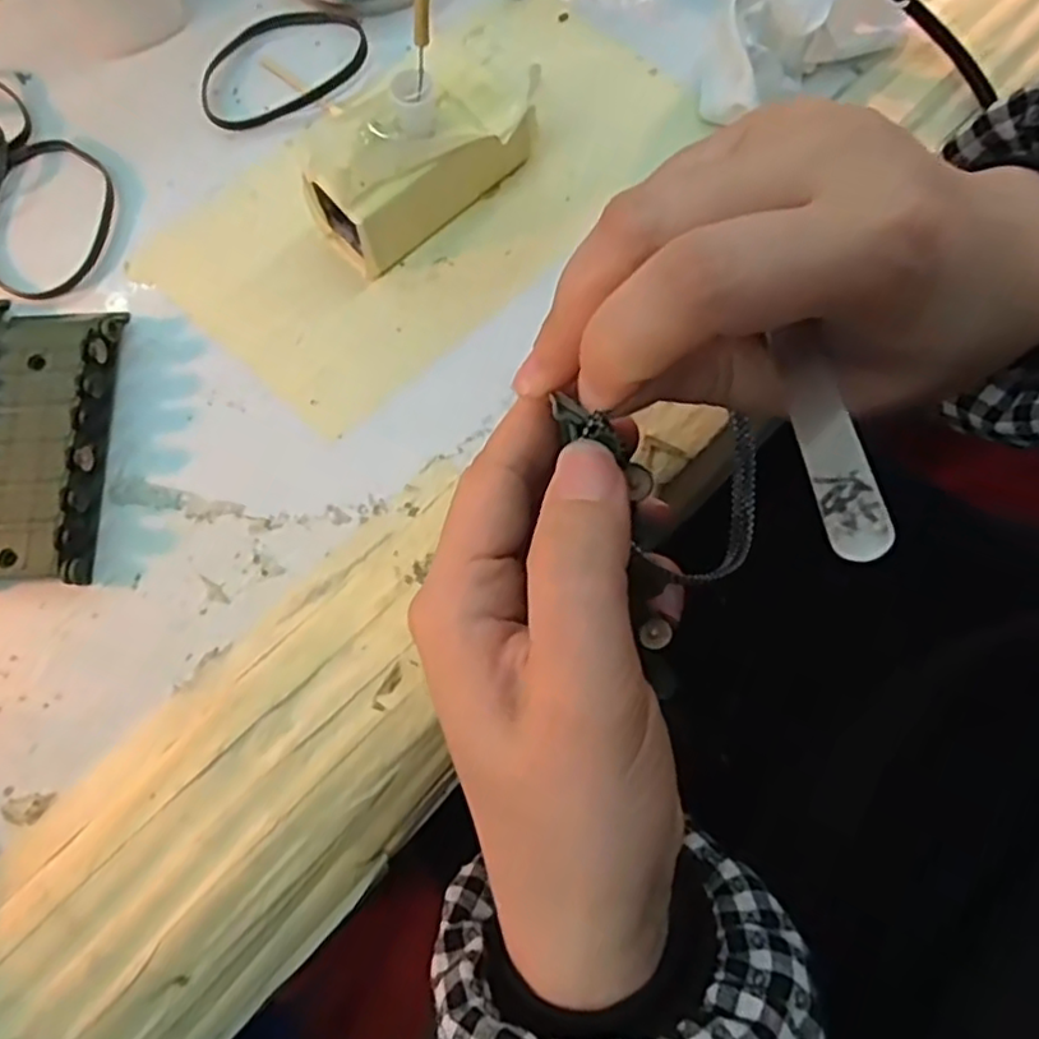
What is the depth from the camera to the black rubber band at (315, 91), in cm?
30.2
